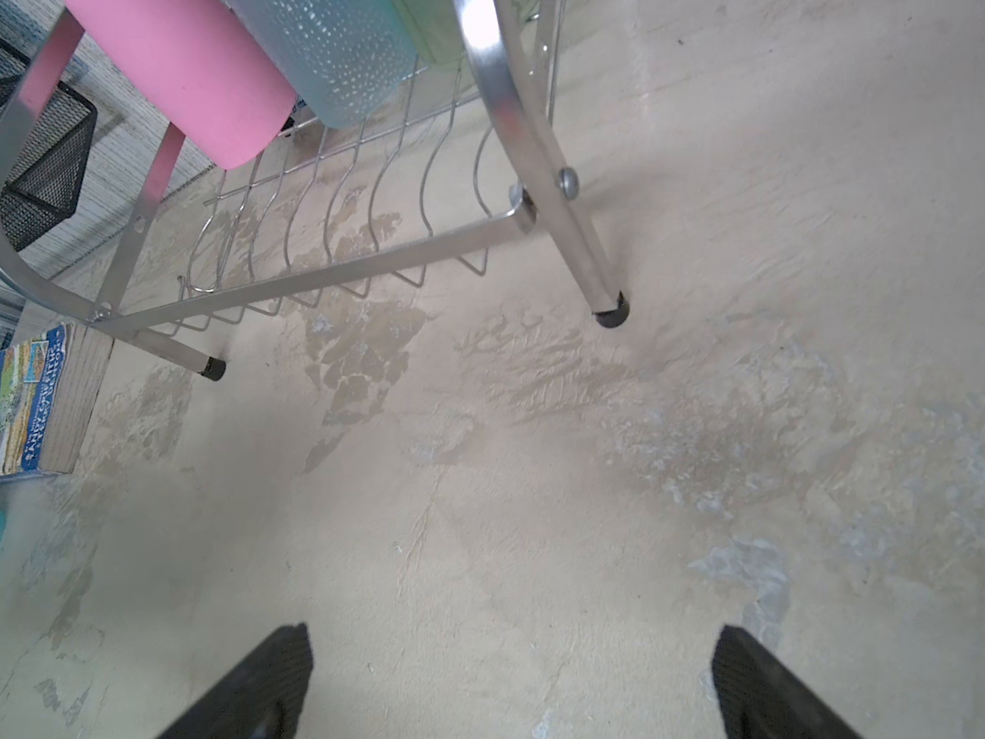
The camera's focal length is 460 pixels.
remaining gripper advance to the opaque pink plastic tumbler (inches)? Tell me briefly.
10.4 inches.
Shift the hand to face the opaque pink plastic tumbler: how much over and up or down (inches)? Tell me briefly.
That's 7.5 inches to the left and 5.5 inches up.
